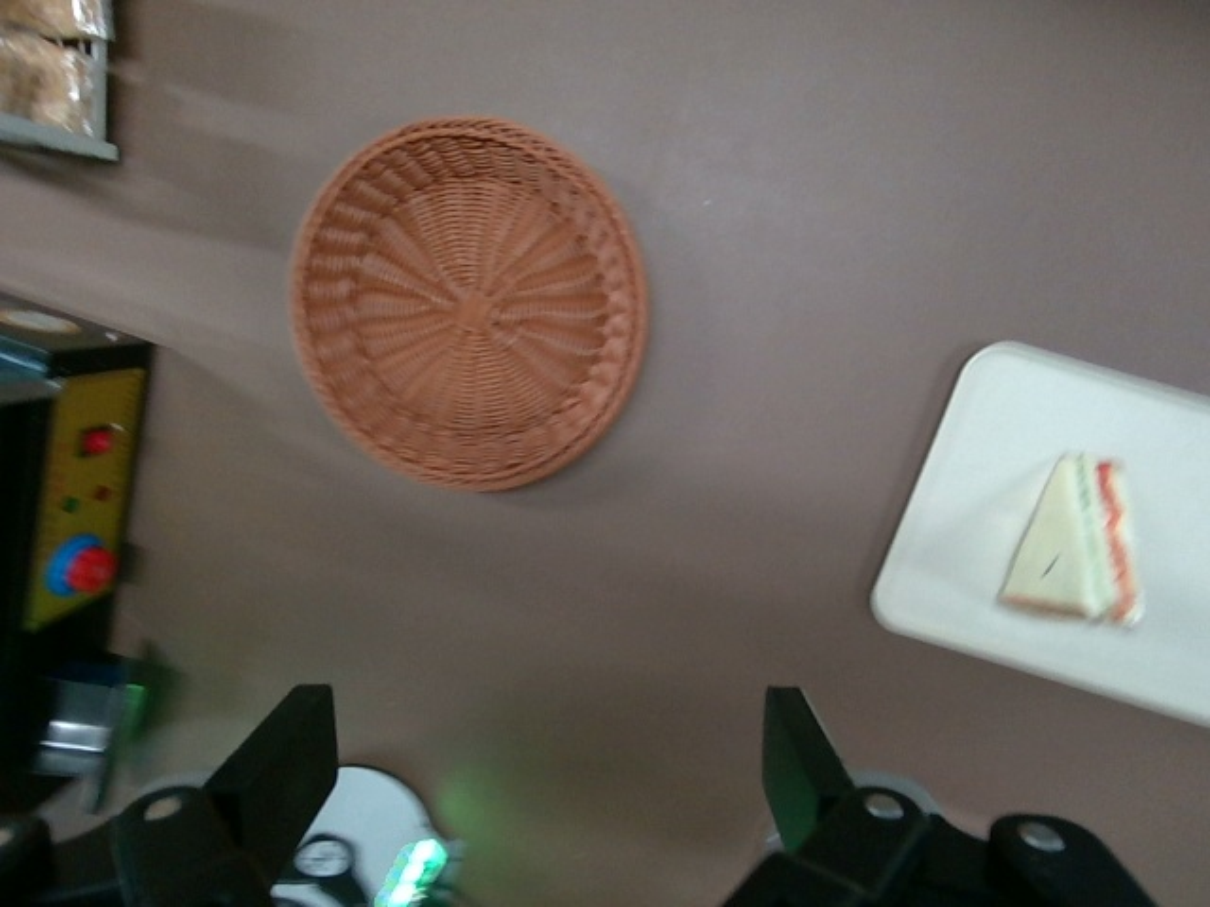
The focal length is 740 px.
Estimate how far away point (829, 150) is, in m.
0.58
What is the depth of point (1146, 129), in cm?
56.1
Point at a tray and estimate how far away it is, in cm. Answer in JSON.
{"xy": [965, 513], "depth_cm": 63.8}
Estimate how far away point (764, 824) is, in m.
0.73
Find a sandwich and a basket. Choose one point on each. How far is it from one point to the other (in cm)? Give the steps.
Sandwich: pixel (1069, 548), depth ≈ 59.1 cm
Basket: pixel (469, 305), depth ≈ 62.8 cm
Gap in the image plane ≈ 53.3 cm
Depth gap = 62.8 − 59.1 = 3.7 cm
Total distance = √(gap in the image plane² + depth gap²) = √(53.3² + 3.7²) = 53.4 cm
